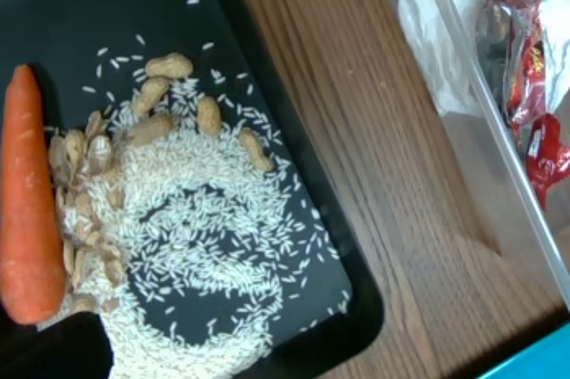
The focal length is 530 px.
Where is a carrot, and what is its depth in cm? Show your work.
Pixel: (31, 276)
Opposite edges: (31, 72), (31, 324)
Span in pixels = 324 - 72 = 252 px
True span ≈ 13.2 cm
Distance from the camera = focal length · true span / span in pixels = 530 · 13.2 / 252 = 27.8 cm
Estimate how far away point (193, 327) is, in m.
0.314
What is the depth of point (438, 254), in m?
0.353
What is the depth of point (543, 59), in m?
0.313
